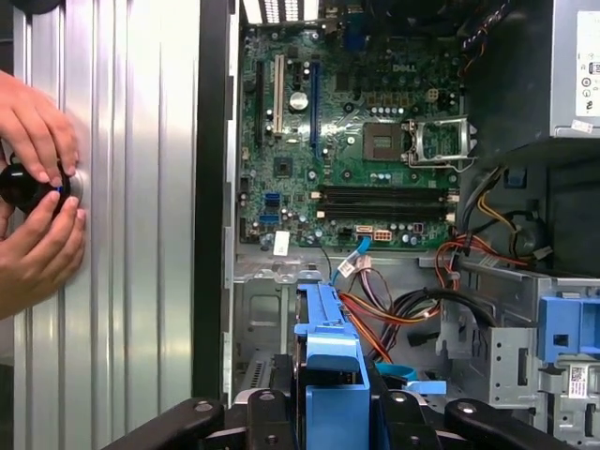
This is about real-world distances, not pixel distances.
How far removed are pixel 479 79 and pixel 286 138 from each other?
212 mm

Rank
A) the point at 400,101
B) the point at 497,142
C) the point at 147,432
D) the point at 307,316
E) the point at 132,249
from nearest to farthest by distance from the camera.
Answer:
the point at 147,432 → the point at 307,316 → the point at 497,142 → the point at 400,101 → the point at 132,249

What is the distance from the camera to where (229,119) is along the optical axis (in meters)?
0.264

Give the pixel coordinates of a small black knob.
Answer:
(22,183)

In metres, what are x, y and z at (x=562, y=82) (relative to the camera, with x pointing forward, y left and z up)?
(0.272, -0.195, 0.110)

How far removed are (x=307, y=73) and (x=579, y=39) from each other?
0.801 ft

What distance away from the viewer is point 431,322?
0.429 meters

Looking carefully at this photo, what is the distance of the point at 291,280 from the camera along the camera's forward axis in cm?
27.6

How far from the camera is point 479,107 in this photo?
0.383 meters

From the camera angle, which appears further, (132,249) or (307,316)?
(132,249)

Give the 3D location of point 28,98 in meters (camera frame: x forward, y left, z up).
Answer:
(0.384, 0.285, 0.138)

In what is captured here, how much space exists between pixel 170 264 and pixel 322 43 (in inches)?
12.12

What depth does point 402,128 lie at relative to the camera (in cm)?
41.2

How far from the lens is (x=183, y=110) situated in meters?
0.433

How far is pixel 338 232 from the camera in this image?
0.409 m

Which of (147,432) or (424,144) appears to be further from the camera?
(424,144)

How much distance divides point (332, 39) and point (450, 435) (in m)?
0.409

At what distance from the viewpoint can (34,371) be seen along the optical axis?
436mm
